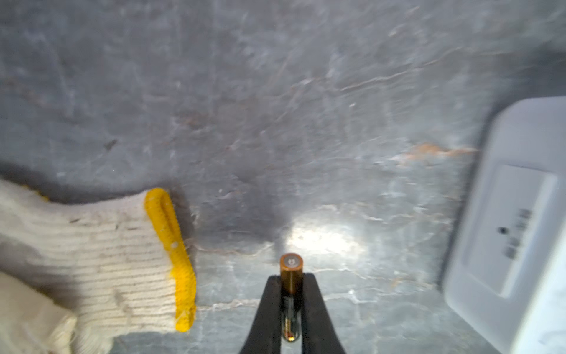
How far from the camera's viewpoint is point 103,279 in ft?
0.333

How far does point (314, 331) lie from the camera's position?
2.46 inches

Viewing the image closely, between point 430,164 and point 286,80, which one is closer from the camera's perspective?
point 286,80

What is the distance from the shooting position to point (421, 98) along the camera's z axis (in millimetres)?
115

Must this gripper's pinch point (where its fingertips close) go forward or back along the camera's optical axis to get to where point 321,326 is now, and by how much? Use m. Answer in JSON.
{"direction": "back", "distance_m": 0.031}

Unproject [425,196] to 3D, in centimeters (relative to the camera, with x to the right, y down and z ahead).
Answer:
(9.1, 1.3, 13.0)

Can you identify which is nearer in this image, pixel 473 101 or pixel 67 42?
pixel 67 42

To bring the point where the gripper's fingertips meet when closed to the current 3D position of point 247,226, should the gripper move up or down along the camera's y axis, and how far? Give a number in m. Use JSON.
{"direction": "up", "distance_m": 0.022}

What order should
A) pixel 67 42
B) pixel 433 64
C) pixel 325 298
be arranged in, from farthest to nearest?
pixel 325 298 → pixel 433 64 → pixel 67 42

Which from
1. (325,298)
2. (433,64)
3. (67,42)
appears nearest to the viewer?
(67,42)

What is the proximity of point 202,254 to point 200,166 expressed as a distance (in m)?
0.050

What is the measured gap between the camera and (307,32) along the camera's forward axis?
0.328ft

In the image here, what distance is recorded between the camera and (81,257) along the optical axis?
9.7 cm

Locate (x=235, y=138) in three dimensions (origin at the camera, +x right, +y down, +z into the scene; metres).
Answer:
(-0.026, -0.018, 0.106)

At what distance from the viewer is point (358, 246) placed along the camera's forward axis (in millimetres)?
131

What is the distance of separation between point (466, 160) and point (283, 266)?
133 millimetres

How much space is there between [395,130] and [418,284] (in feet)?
0.356

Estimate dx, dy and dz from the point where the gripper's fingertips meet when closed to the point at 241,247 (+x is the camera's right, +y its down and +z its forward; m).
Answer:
(-0.027, -0.009, 0.025)

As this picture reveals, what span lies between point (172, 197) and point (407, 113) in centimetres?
14.1

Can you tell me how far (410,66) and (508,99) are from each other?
71 mm

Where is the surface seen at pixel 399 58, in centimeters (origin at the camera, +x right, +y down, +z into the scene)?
(6.2, -5.9, 10.9)

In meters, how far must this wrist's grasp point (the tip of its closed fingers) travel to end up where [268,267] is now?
0.033

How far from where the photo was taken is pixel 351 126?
0.113 m

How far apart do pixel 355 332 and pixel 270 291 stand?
0.358 ft

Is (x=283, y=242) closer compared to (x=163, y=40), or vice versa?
(x=163, y=40)

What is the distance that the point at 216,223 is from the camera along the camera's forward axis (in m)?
0.115

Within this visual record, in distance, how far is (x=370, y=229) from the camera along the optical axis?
0.425 feet
